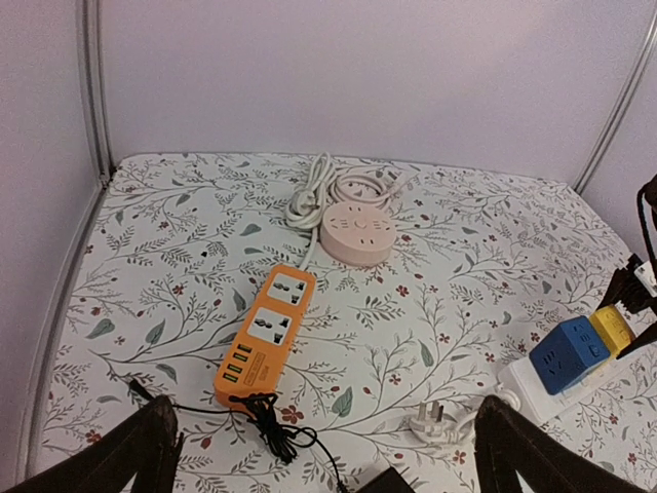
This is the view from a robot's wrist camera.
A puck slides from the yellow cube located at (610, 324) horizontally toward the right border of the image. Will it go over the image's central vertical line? No
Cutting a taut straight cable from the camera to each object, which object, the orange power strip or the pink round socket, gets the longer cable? The pink round socket
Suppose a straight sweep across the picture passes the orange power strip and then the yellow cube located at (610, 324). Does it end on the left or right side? Right
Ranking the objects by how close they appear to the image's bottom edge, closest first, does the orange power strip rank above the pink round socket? Yes
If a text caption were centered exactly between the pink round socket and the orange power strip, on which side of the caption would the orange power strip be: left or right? Left
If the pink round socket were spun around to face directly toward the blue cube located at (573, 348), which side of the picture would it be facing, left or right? Right
